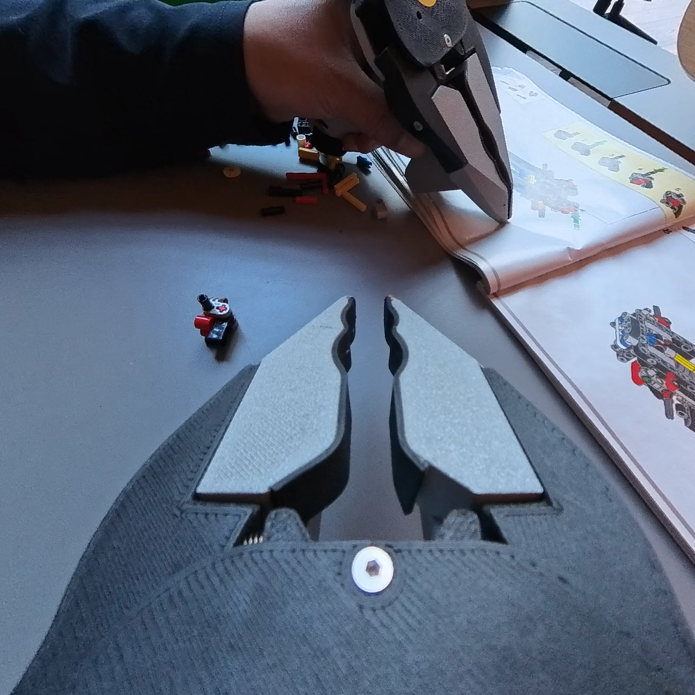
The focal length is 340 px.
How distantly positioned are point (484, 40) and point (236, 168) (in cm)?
36.1

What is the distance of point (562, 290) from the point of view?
0.204 m

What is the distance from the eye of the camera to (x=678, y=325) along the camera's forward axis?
0.190m

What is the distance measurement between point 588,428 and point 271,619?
17.9 cm

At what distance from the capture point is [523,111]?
29.8cm

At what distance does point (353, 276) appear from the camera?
21.8 centimetres

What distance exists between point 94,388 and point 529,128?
37.2 cm

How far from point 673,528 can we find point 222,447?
7.47 inches

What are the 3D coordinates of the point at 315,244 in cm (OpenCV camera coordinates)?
(-2.1, -7.0, 23.2)

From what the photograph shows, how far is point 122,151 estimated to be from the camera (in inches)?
9.73

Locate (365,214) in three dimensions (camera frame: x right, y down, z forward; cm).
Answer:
(1.4, -9.8, 24.6)

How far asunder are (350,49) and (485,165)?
0.103 m

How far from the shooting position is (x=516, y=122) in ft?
0.950

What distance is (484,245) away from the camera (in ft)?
0.708

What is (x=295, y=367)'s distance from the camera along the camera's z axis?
0.096m

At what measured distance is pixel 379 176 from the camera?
268 mm

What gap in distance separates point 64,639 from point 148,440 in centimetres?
13.5

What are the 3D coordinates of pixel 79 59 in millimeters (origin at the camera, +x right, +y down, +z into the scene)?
(-157, -170, 207)
